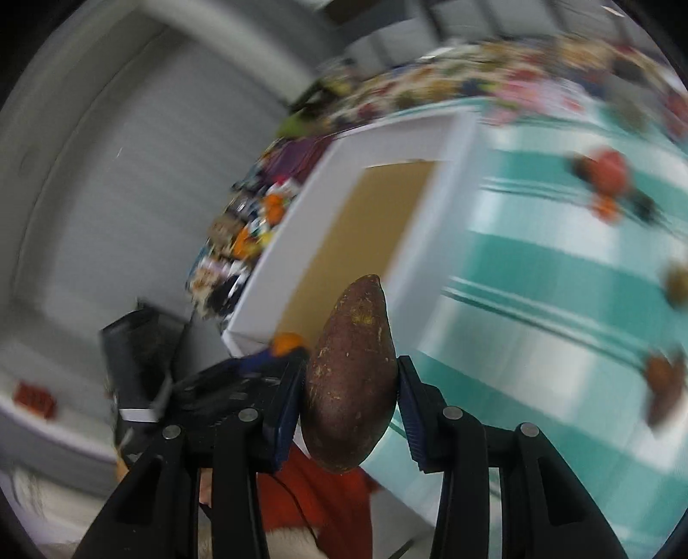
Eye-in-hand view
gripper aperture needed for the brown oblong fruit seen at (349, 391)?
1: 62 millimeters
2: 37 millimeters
2
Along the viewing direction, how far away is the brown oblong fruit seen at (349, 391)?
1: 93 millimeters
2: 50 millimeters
1
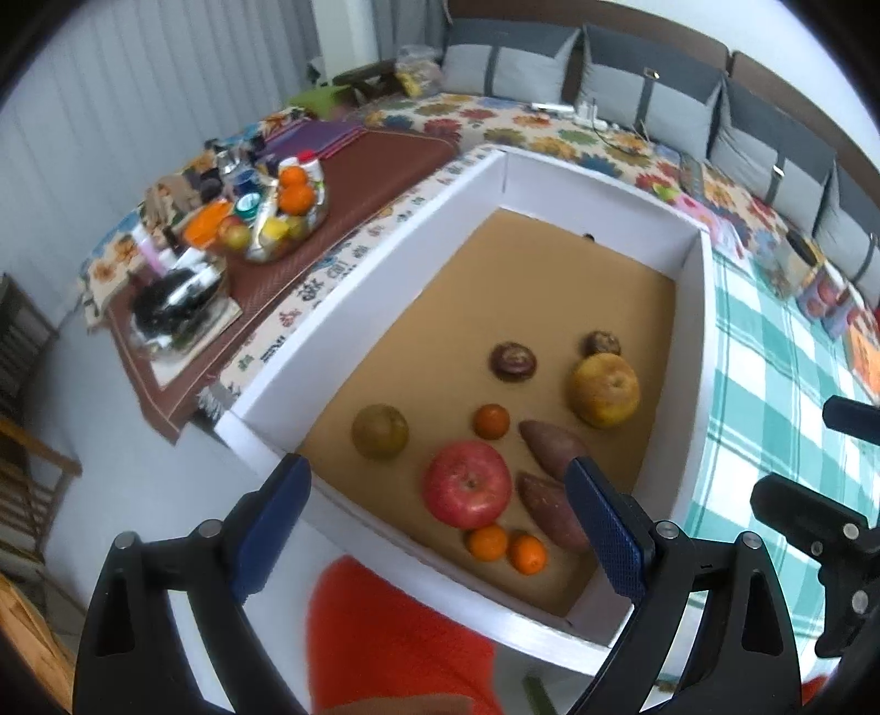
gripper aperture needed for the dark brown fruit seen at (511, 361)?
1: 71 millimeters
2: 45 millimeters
2
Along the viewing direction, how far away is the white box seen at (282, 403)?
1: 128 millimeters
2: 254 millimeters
2
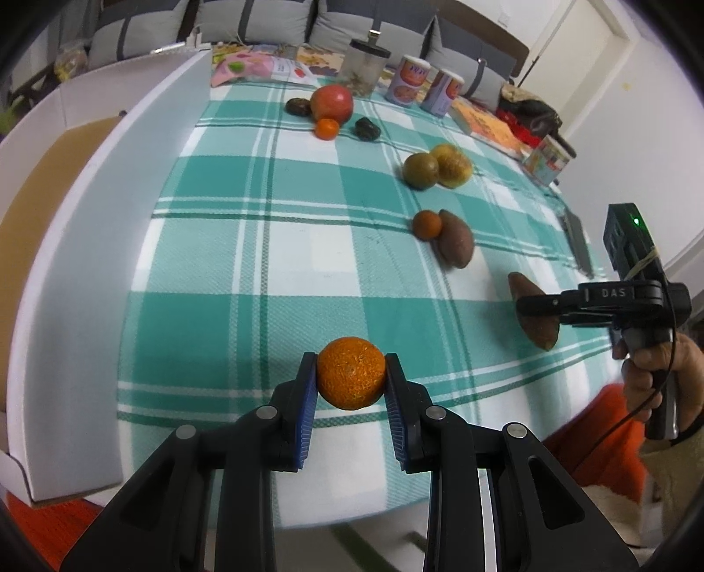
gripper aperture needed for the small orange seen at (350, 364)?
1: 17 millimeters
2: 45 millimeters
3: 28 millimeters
3
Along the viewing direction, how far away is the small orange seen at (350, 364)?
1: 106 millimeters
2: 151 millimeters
1
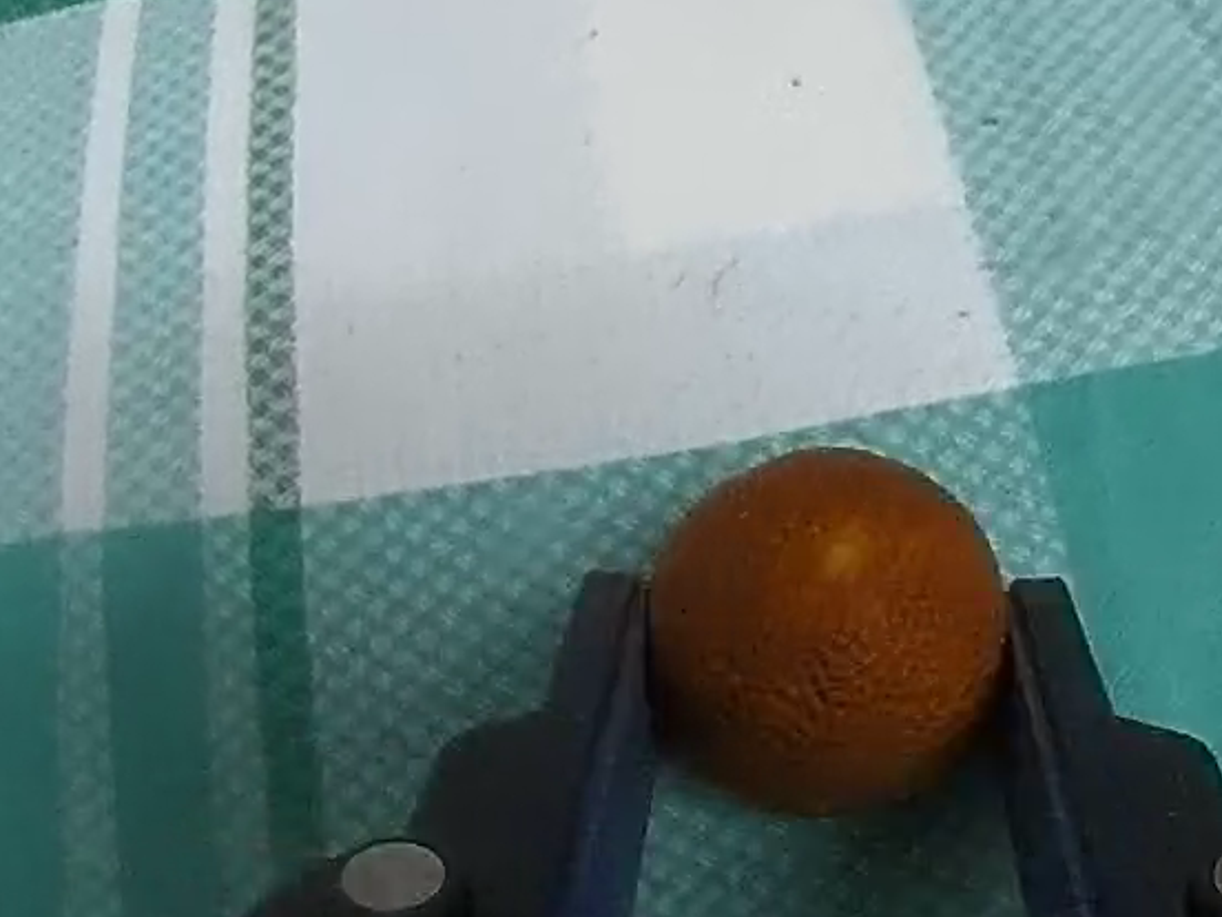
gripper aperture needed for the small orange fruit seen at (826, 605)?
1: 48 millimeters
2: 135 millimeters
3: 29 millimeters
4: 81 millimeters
3
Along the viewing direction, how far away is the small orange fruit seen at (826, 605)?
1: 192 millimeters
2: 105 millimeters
2
